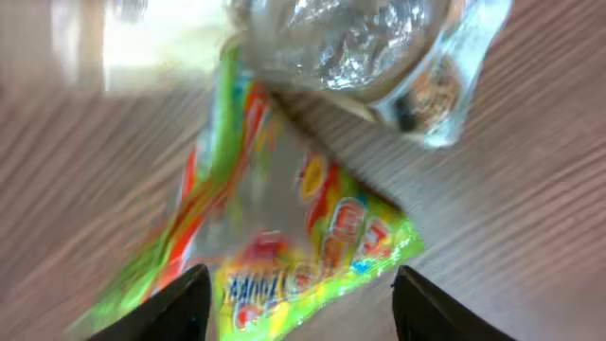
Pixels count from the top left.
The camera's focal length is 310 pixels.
> How much left-right adjustment before the fingers are lined up with the candy bag at pixel (312, 256)?
Right by 0.8 centimetres.
